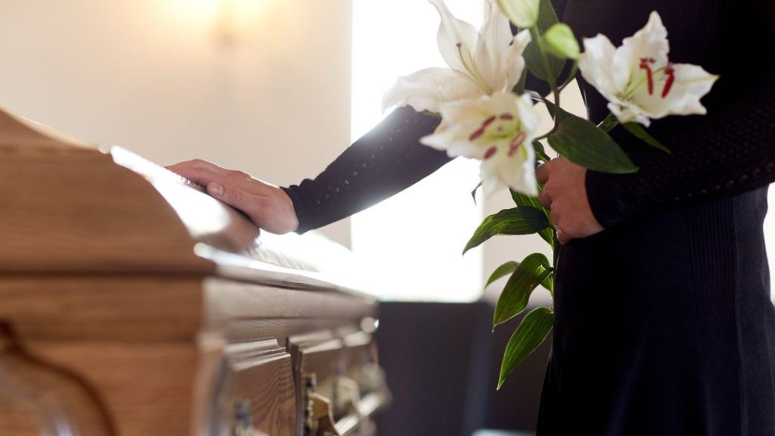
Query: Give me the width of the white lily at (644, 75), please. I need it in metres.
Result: 0.14 meters.
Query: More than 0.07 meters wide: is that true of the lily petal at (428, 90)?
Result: Nope.
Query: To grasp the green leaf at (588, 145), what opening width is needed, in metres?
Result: 0.05 meters.
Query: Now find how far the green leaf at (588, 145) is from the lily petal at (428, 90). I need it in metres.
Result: 0.21 meters.
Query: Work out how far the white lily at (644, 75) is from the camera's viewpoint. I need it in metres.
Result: 1.51 meters.
